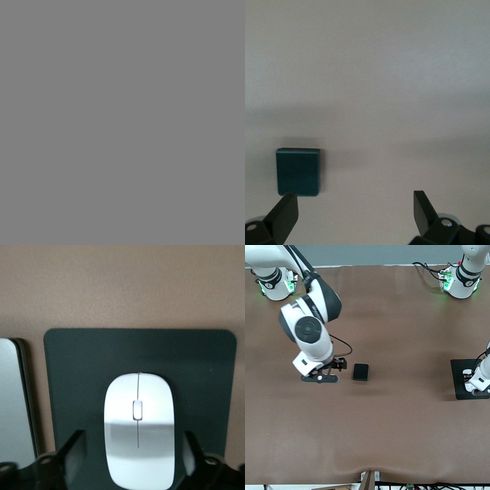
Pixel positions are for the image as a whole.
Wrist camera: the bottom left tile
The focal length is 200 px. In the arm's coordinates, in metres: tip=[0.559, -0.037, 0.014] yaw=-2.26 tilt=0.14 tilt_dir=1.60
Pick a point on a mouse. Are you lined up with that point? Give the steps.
Mouse: pixel (138, 429)
Going straight down, the gripper lands at: (134, 444)
Offset right in the picture ≈ 0.005 m
Offset up in the picture ≈ 0.016 m
Picture right, in the arm's axes = (cos(yaw), sin(yaw)) = (cos(-2.26), sin(-2.26)) = (-0.636, -0.772)
Picture up, in the arm's axes = (-sin(yaw), cos(yaw)) = (0.772, -0.636)
Move = offset right · picture right + offset up · picture up = 0.005 · (-0.636, -0.772) + 0.016 · (0.772, -0.636) = (0.009, -0.014) m
Target = tip + move = (0.559, -0.037) + (0.009, -0.014) = (0.568, -0.051) m
Distance to move = √(0.009² + (-0.014)²) = 0.017 m
Lined up (within 0.02 m)? 0.017 < 0.02, so yes
